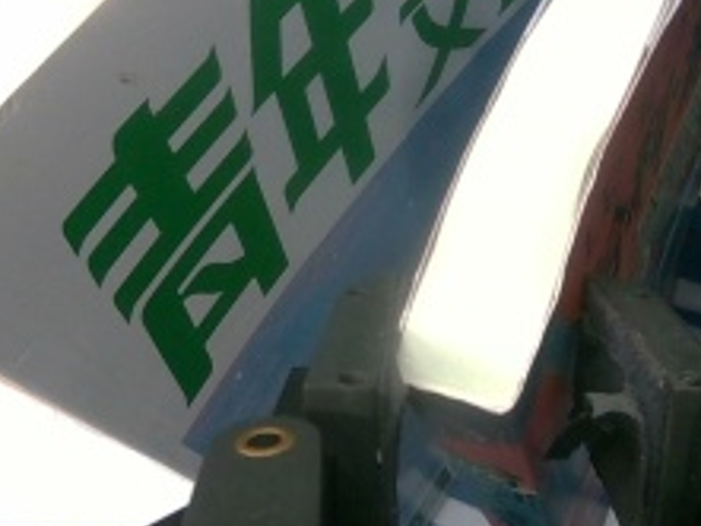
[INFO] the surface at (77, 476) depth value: 37.0 cm.
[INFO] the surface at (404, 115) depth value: 16.9 cm.
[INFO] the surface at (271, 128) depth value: 13.7 cm.
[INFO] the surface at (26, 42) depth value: 10.2 cm.
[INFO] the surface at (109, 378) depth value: 12.5 cm.
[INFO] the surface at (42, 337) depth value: 11.1 cm.
